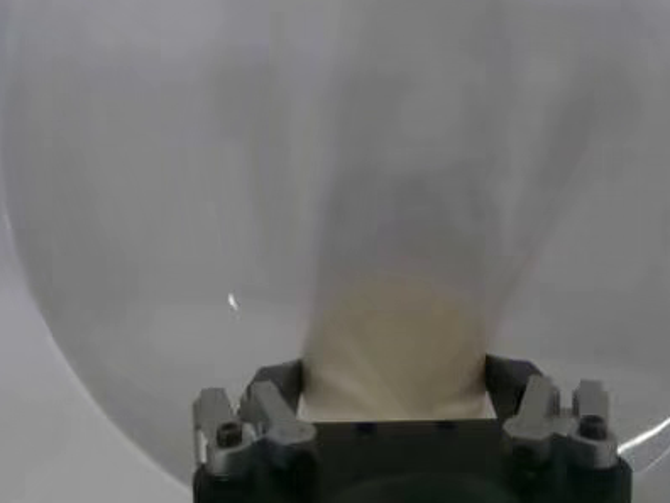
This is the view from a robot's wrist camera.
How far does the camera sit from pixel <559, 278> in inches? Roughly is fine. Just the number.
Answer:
9
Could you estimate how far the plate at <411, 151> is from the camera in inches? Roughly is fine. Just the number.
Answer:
9
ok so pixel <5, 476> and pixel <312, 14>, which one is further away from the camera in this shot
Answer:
pixel <5, 476>
